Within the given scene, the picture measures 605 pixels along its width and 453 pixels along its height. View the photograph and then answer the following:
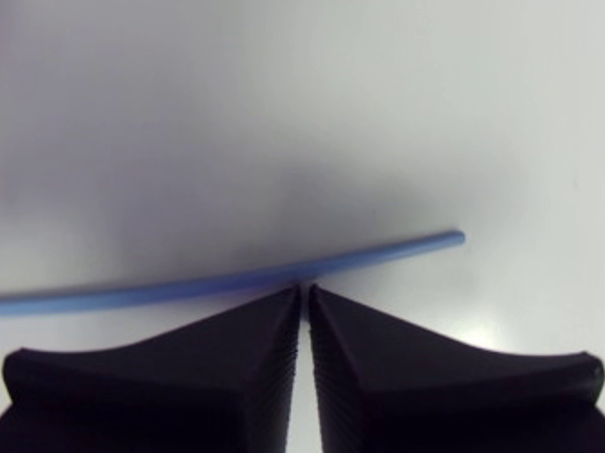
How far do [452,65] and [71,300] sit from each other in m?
0.14

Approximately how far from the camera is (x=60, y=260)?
0.393 feet

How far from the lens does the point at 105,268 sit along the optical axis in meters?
0.12

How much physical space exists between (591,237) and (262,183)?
0.357ft

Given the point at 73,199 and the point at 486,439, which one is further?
the point at 73,199

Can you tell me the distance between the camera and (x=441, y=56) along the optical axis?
111mm

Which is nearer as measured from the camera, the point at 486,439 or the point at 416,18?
the point at 486,439

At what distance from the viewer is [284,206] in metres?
0.12

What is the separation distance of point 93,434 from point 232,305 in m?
0.08

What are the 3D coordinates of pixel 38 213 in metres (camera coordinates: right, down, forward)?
(-0.090, -0.002, 0.119)

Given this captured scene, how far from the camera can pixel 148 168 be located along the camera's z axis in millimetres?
117

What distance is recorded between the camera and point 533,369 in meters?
0.04

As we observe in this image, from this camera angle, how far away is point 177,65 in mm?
115

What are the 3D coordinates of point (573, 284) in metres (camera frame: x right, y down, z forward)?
(0.089, 0.021, 0.114)

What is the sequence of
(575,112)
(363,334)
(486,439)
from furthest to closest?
1. (575,112)
2. (363,334)
3. (486,439)

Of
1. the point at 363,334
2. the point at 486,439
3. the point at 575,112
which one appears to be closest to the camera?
the point at 486,439

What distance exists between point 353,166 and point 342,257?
0.03 metres

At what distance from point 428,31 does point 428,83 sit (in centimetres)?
1.7

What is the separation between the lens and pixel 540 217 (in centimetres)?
11.3

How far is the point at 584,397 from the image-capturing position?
4.1cm

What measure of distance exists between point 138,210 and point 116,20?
64mm

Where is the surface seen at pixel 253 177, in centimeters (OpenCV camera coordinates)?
(-1.4, -1.4, 11.6)
